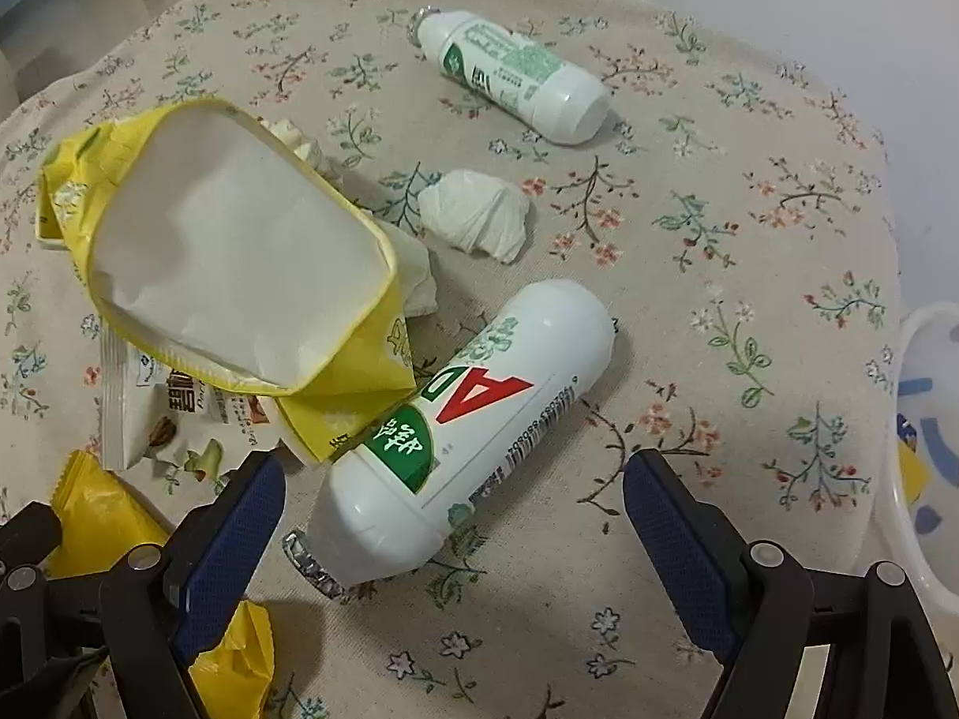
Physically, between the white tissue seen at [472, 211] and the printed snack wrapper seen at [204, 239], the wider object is the printed snack wrapper.
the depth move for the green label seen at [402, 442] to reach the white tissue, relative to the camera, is farther
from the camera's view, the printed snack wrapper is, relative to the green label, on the left.
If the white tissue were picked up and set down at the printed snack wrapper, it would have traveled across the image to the left.
